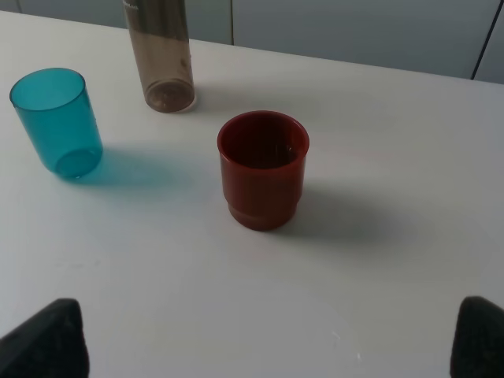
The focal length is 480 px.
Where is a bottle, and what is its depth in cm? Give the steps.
Pixel: (161, 56)
Edges: (135, 58), (189, 51)
Span in pixels = sqrt((189 - 135)^2 + (58 - 51)^2) = 54 px
Physical span: about 6.1 cm
Distance = focal length * physical span / span in pixels = 480 * 6.1 / 54 = 54.2 cm
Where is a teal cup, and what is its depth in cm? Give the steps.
Pixel: (57, 121)
Edges: (38, 71), (88, 172)
Span in pixels = sqrt((88 - 38)^2 + (172 - 71)^2) = 113 px
Physical span: about 11.1 cm
Distance = focal length * physical span / span in pixels = 480 * 11.1 / 113 = 47.2 cm
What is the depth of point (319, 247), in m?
0.451
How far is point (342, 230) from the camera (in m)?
0.465
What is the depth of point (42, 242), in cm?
45.0
